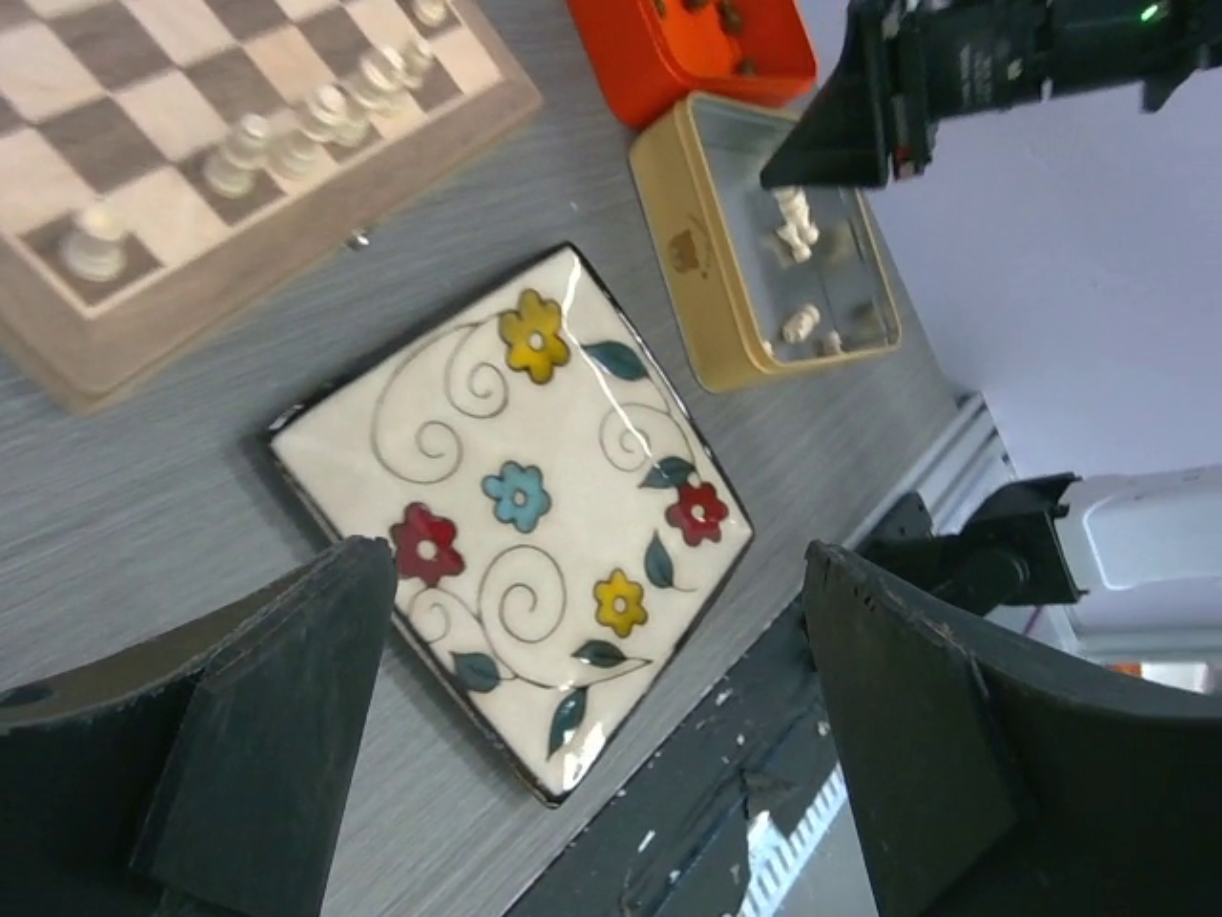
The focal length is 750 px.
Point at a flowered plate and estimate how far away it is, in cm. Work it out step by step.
Position in the image: (566, 526)
Opposite edges: (414, 339), (654, 681)
Apparent size = √((654 - 414)² + (681 - 339)²) = 418 px
Real size ≈ 20.7 cm
Depth = focal length · real size / apparent size = 750 · 20.7 / 418 = 37.1 cm
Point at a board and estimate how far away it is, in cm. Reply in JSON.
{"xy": [121, 90], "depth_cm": 27.7}
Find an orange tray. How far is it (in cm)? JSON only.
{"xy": [655, 52], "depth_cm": 45.6}
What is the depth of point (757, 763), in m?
0.448
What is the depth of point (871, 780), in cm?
11.1
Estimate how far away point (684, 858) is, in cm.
39.9
